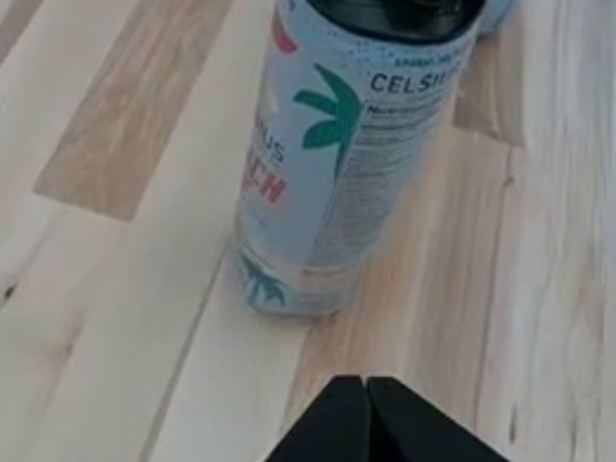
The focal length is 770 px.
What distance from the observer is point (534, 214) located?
1.261 ft

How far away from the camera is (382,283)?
0.345m

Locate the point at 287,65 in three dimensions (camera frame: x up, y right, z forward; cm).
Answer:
(4.6, -0.6, 22.1)

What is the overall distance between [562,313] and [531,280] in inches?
0.81

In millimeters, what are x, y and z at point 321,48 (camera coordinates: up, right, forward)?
(48, 3, 209)

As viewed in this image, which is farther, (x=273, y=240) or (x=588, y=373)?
(x=588, y=373)

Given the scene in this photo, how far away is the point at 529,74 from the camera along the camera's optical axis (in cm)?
44.1

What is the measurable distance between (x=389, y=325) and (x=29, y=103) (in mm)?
199

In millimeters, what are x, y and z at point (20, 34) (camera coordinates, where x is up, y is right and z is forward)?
(98, -145, 389)

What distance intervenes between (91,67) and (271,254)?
0.164m

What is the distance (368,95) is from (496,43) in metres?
0.264

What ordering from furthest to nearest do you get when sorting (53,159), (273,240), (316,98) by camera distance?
(53,159) > (273,240) > (316,98)

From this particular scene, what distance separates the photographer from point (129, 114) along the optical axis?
0.374 meters

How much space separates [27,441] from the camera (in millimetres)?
278

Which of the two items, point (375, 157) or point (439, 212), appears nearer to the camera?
point (375, 157)

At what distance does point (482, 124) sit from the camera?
1.354ft

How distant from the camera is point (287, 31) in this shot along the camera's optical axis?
216 millimetres

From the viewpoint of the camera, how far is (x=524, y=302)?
0.353m

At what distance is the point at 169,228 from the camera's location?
0.342 meters

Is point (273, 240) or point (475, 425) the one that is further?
point (475, 425)

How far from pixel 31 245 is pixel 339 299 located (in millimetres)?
132

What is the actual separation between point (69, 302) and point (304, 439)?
25.1 centimetres

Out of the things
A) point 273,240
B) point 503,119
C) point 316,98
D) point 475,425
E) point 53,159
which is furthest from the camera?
point 503,119
